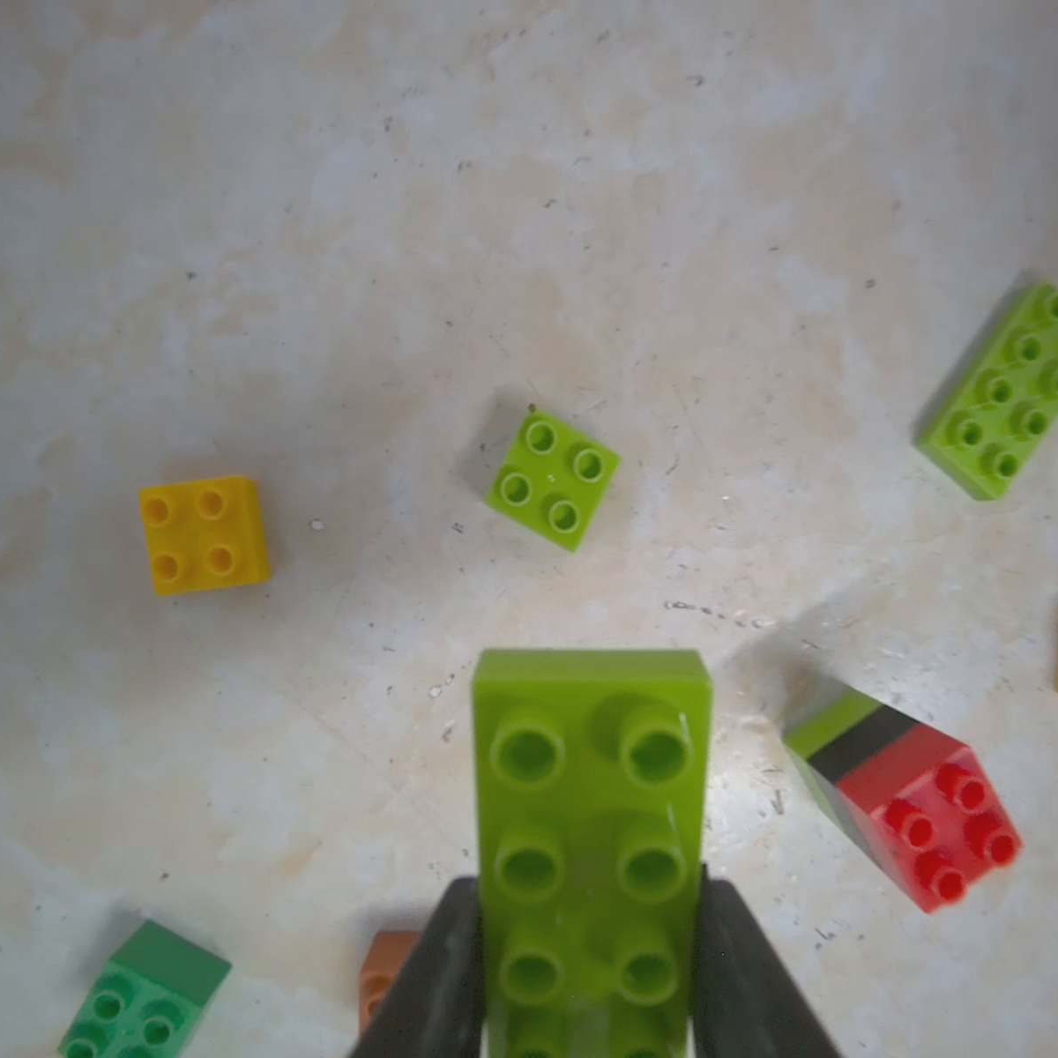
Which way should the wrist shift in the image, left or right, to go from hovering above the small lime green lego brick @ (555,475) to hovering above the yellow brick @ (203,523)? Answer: left
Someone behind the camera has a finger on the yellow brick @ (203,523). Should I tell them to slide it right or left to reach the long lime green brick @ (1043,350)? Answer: right
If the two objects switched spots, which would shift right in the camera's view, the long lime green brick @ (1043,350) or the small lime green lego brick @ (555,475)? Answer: the small lime green lego brick
